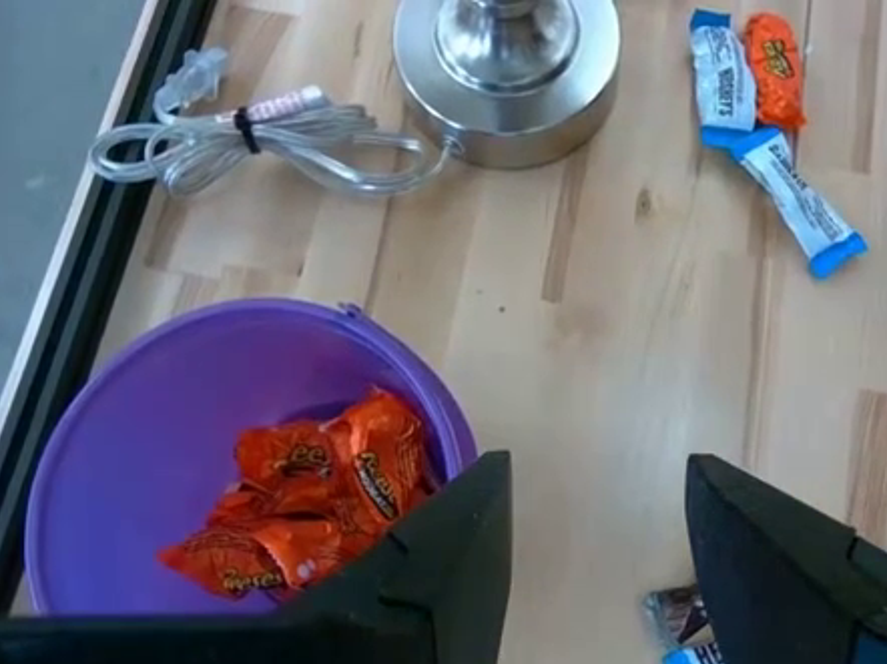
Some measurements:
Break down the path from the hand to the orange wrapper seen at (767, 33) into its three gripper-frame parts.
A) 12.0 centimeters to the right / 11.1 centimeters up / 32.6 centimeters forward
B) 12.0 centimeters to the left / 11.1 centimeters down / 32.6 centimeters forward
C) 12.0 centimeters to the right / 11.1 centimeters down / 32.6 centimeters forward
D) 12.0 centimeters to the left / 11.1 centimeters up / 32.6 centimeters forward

A) 12.0 centimeters to the right / 11.1 centimeters up / 32.6 centimeters forward

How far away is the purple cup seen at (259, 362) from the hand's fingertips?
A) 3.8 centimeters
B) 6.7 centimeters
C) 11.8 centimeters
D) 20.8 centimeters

D) 20.8 centimeters

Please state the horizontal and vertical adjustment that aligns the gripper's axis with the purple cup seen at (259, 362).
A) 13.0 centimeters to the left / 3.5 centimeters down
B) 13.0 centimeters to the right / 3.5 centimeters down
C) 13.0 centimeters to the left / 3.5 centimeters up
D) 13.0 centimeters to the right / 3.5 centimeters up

A) 13.0 centimeters to the left / 3.5 centimeters down

